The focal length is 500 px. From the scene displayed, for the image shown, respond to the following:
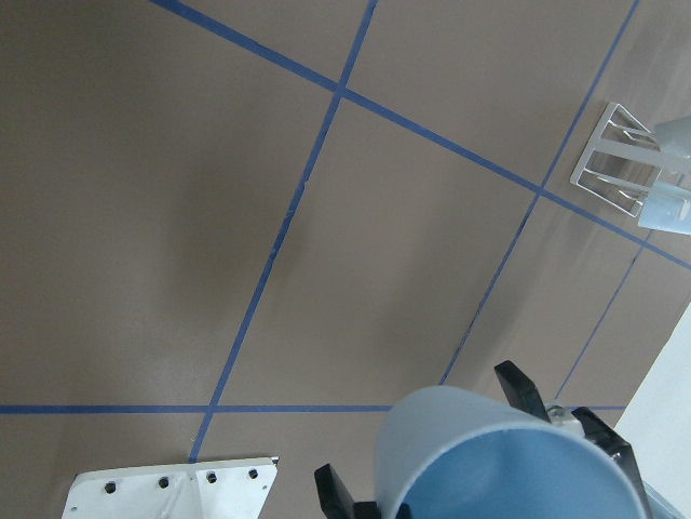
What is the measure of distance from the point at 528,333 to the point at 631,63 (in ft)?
1.537

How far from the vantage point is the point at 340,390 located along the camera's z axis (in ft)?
2.328

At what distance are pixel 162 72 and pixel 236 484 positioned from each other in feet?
1.688

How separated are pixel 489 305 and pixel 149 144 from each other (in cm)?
57.7

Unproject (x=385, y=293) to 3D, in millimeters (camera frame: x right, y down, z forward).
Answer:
(54, 42, 678)

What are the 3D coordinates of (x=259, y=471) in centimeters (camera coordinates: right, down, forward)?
(-11.7, 28.3, 67.9)

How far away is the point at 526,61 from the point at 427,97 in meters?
0.161

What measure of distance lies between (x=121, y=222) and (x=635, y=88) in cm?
76.7

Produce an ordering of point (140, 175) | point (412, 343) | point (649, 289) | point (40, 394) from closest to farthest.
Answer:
1. point (140, 175)
2. point (40, 394)
3. point (412, 343)
4. point (649, 289)

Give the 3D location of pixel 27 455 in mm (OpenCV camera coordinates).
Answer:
(-320, 194, 501)

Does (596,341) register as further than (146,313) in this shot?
Yes

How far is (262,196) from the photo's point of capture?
1.711ft

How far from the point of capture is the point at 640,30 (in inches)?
28.73

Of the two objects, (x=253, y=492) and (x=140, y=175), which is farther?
(x=253, y=492)

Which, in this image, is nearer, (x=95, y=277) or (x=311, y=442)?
(x=95, y=277)

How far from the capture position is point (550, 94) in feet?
2.248

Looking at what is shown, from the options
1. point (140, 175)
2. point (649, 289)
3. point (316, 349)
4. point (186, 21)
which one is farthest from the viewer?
point (649, 289)

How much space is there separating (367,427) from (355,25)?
565 mm

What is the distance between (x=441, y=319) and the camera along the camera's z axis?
76.3cm

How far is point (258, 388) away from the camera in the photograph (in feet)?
2.057

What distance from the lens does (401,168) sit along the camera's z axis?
60.2 centimetres

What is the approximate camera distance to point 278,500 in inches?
28.97

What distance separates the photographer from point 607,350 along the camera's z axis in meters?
1.126
